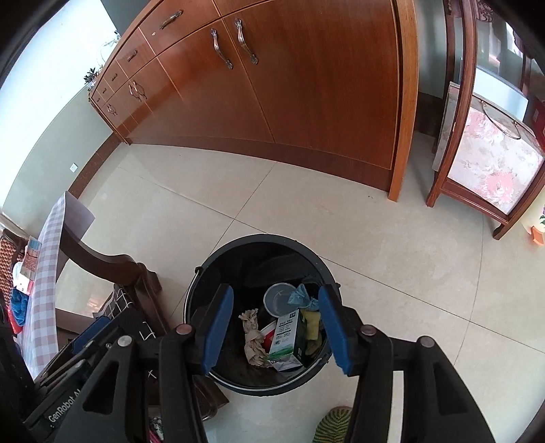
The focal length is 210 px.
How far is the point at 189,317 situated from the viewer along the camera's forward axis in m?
0.301

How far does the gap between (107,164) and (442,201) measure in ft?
9.266

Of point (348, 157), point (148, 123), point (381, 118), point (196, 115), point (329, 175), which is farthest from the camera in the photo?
point (148, 123)

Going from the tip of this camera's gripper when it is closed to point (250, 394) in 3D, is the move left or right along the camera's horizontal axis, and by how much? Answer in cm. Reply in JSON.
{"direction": "left", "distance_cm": 3.4}

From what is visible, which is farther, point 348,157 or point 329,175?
point 329,175

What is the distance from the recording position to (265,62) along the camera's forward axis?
14.98 inches

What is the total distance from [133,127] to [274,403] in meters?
1.840

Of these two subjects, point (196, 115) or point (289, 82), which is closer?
point (289, 82)

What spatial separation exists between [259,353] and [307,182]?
21.12 inches

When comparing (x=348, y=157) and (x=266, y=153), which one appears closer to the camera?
(x=348, y=157)

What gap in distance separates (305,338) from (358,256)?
0.839 feet

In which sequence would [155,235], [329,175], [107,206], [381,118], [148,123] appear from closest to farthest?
[381,118], [329,175], [155,235], [148,123], [107,206]

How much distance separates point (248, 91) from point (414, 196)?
59.0 centimetres

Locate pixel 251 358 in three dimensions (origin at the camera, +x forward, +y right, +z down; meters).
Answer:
(0.352, -0.045, 0.238)

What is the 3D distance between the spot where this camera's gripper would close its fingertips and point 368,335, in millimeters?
69

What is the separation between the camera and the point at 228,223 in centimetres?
69.6

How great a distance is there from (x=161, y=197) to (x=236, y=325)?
2.553 ft

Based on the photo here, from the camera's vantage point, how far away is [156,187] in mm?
980

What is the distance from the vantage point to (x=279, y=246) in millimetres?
329

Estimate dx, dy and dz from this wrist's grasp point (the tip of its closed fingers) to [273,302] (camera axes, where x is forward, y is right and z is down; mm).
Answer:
(352, -4, 123)

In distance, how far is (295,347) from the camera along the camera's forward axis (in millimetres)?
324

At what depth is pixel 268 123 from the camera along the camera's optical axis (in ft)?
1.921

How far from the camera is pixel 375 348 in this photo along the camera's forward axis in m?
0.063

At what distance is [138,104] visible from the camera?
2.762 ft

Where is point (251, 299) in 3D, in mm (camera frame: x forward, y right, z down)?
(473, -55, 150)

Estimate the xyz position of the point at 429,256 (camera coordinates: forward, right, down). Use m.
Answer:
(0.448, 0.414, 0.057)

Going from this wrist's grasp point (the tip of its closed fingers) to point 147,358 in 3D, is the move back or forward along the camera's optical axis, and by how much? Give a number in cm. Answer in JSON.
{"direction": "back", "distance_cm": 7.0}
